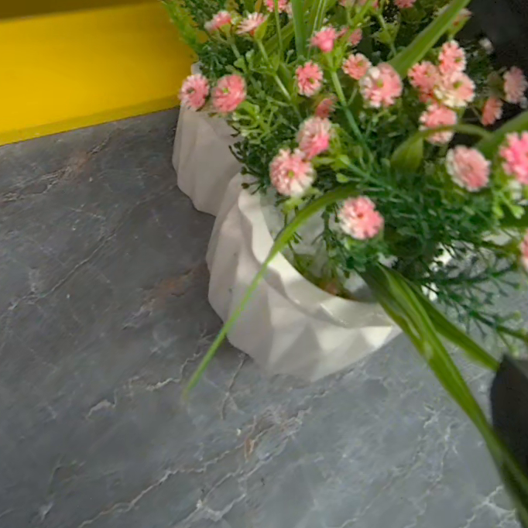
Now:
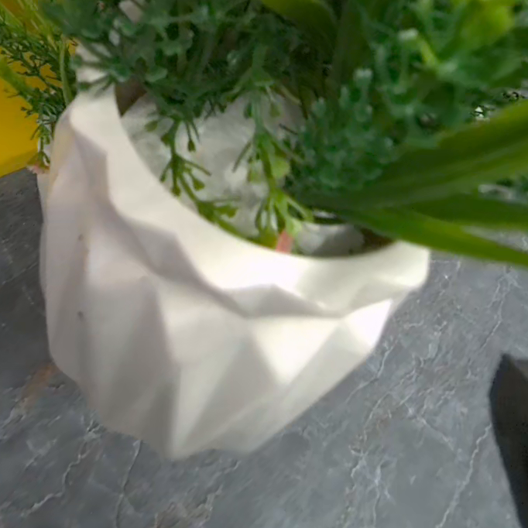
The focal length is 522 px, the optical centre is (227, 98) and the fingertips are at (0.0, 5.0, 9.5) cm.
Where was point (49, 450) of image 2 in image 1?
[171, 344]
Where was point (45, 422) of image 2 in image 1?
[169, 321]
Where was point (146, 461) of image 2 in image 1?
[249, 372]
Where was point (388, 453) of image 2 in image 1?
[458, 417]
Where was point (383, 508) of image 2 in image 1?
[450, 460]
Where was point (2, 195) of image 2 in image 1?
[137, 131]
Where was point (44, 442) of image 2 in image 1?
[167, 337]
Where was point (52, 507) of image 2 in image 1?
[171, 388]
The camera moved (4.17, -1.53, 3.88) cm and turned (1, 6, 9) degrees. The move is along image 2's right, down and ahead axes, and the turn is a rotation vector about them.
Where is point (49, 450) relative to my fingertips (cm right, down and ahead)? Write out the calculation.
Match in image 1: (171, 344)
Lens distortion: small
With the camera's turn undone = (171, 344) rotated by (-1, -6, -9) degrees = (155, 369)
Disparity in x = 155 - 49 = 106 px
Pixels from centre = 155 - 227 = -72 px
Depth = (focal length · move right - pixels from centre · move ahead) / disparity = (522 · 4.17 - (-72) · 3.88) / 106 = (2176.74 - (-279.36)) / 106 = 2456.1 / 106 = 23.2 cm
Right of the camera ≈ -7.9 cm
Down from the camera ≈ 14.7 cm
From the fingertips = (right, down, depth) - fingertips = (-7.9, 14.7, 23.2) - (0.0, 5.0, 9.5) = (-7.9, 9.7, 13.7) cm
Between the fingers? no
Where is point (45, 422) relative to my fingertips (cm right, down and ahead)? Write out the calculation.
Match in image 1: (169, 321)
Lens distortion: small
With the camera's turn undone = (169, 321) rotated by (-1, -6, -9) degrees = (150, 346)
Disparity in x = 150 - 45 = 105 px
Pixels from centre = 150 - 227 = -77 px
Depth = (focal length · move right - pixels from centre · move ahead) / disparity = (522 · 4.17 - (-77) · 3.88) / 105 = (2176.74 - (-298.76)) / 105 = 2475.5 / 105 = 23.6 cm
Right of the camera ≈ -8.3 cm
Down from the camera ≈ 13.7 cm
From the fingertips = (right, down, depth) - fingertips = (-8.3, 13.7, 23.6) - (0.0, 5.0, 9.5) = (-8.3, 8.7, 14.1) cm
Between the fingers? no
